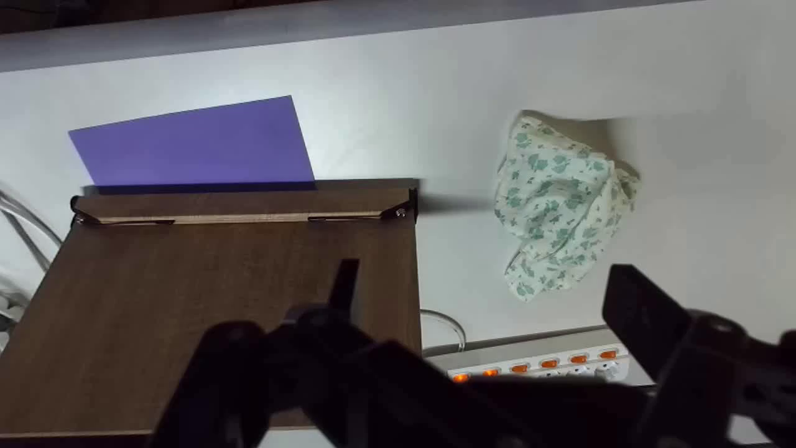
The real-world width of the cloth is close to 144 mm.
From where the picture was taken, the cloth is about 516 mm away.
